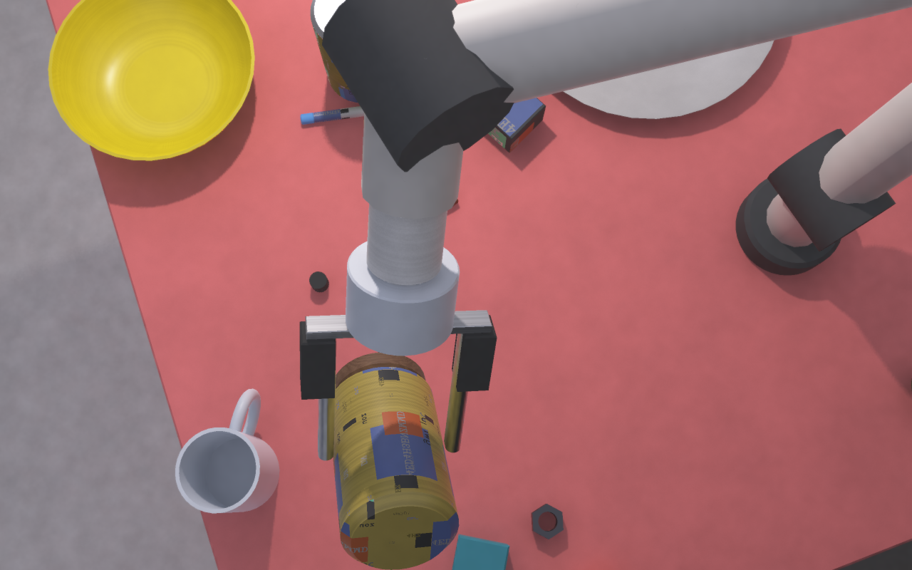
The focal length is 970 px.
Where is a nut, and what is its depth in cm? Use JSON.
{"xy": [557, 526], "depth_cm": 82.5}
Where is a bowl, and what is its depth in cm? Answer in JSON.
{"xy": [150, 73], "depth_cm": 92.2}
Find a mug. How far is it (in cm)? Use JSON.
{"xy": [229, 464], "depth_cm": 84.4}
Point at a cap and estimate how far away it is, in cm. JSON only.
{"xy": [318, 281], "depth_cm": 86.8}
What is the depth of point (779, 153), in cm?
91.2
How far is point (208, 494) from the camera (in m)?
0.827
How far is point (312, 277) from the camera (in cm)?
86.8
